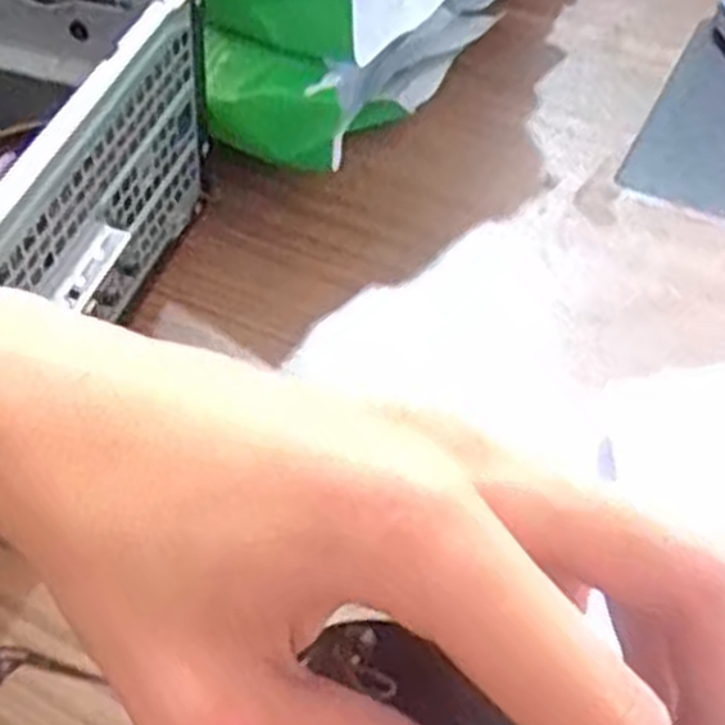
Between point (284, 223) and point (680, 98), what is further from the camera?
point (680, 98)

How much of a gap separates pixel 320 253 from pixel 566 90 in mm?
166

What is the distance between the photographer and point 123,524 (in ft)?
0.534

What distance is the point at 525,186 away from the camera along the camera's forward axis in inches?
17.79

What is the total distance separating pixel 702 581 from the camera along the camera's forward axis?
17.5cm

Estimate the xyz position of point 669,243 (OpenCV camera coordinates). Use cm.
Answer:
(12.1, -4.7, 43.4)

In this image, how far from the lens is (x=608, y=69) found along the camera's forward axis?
0.523m

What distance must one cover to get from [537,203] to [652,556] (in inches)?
11.43

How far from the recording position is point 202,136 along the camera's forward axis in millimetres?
399

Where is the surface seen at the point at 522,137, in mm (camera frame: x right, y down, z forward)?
(69, -100, 476)

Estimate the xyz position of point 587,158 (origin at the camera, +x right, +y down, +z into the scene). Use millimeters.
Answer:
(96, -89, 469)

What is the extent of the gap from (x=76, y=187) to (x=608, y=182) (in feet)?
0.813

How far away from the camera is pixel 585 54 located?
20.90 inches

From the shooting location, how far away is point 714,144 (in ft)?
1.597

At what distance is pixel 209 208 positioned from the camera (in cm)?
42.7

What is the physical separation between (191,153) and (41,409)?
0.240 meters

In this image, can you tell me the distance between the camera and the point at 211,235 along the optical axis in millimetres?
408

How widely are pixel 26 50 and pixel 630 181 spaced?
10.22 inches
